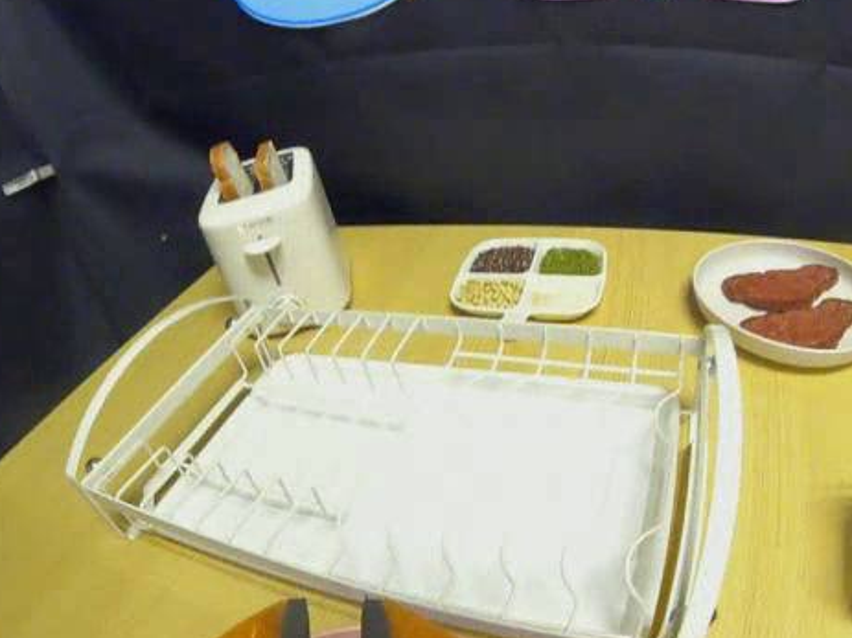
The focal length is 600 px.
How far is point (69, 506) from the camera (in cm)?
48.9
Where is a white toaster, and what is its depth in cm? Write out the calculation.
Position in the image: (273, 236)
Edge pixels: (217, 263), (334, 219)
Apparent span = √((334 − 217)² + (263 − 219)²) = 125 px
Actual span ≈ 12.4 cm
Depth = focal length × actual span / apparent span = 600 × 12.4 / 125 = 59.5 cm
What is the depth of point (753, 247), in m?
0.521
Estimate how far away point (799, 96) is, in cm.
50.3
